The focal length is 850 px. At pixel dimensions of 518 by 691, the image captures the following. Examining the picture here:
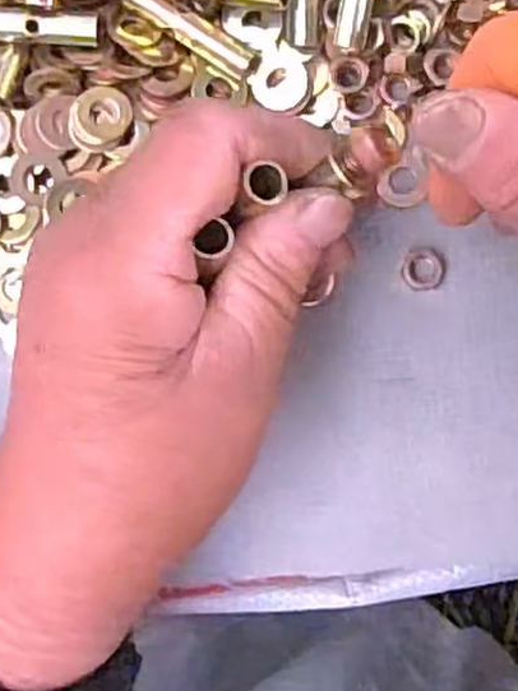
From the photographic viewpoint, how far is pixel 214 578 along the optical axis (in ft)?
0.868

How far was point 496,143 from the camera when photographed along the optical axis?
170 millimetres

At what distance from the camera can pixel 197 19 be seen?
0.242m

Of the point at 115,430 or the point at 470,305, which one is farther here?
the point at 470,305

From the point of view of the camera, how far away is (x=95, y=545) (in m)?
0.194

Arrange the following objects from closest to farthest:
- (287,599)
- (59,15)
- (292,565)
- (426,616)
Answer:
1. (59,15)
2. (292,565)
3. (287,599)
4. (426,616)

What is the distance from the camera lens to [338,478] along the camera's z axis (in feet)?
0.842

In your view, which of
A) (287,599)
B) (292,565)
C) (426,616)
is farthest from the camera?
(426,616)

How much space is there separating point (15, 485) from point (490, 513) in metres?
0.134

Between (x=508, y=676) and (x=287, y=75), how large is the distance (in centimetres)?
36.0

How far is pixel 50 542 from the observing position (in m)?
0.197

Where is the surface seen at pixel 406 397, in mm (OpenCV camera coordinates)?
(43, 14, 253)

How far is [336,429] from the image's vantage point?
25.6cm

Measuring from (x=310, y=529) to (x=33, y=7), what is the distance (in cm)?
17.2

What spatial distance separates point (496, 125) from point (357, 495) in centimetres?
12.5

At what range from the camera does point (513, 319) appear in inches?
9.80

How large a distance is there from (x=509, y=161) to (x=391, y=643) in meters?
0.318

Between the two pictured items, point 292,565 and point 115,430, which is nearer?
point 115,430

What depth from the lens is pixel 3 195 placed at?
25.3 cm

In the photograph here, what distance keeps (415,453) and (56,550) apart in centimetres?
10.7

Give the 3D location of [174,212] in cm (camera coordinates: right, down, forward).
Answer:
(-1.8, -2.8, 17.8)

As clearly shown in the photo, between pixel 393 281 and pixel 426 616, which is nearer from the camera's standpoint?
pixel 393 281

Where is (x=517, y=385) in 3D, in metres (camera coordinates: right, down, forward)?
(0.075, 0.011, 0.249)
